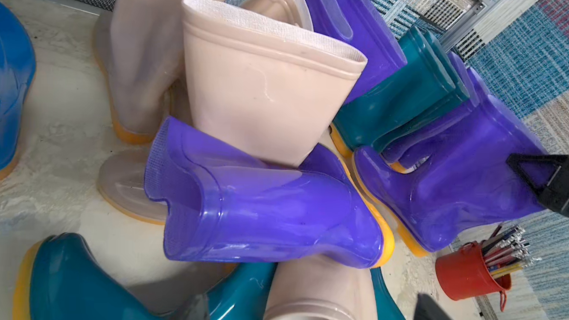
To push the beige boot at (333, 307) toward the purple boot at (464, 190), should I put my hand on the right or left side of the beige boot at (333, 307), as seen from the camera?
left
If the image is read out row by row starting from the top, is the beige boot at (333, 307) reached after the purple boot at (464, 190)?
yes
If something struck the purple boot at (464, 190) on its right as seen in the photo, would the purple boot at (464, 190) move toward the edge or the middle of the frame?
the middle
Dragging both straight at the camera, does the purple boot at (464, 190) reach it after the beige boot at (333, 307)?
yes
